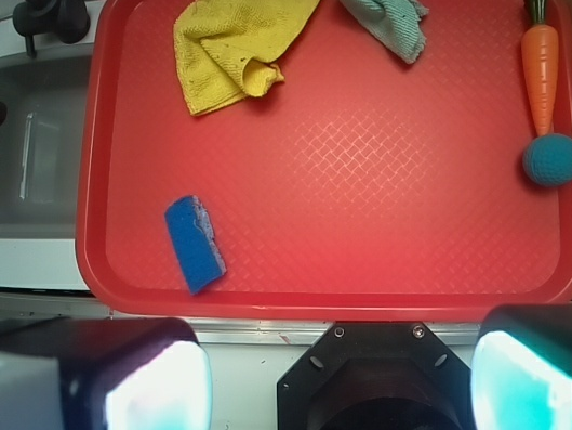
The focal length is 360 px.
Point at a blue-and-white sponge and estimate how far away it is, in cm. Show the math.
Location: (196, 243)
Edge pixels: (180, 199), (208, 283)
Span in pixels = sqrt((208 - 180)**2 + (283 - 199)**2) = 89 px
Real span ~ 7.1 cm
Depth = focal length * real span / span in pixels = 360 * 7.1 / 89 = 28.7 cm
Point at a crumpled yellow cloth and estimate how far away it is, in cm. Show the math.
Location: (237, 41)
Edge pixels: (181, 13), (277, 58)
Span in pixels = sqrt((277 - 181)**2 + (58 - 13)**2) = 106 px
Real span ~ 9.1 cm
Depth = focal length * real span / span in pixels = 360 * 9.1 / 106 = 30.9 cm
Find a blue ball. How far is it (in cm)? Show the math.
Location: (550, 159)
Edge pixels: (545, 136), (559, 185)
Span in pixels = sqrt((559 - 545)**2 + (185 - 136)**2) = 51 px
Real span ~ 4.0 cm
Depth = focal length * real span / span in pixels = 360 * 4.0 / 51 = 28.2 cm
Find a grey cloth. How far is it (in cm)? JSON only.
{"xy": [382, 1], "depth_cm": 28.2}
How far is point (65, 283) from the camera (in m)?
0.294
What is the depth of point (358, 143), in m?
0.301
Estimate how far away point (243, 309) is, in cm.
27.8
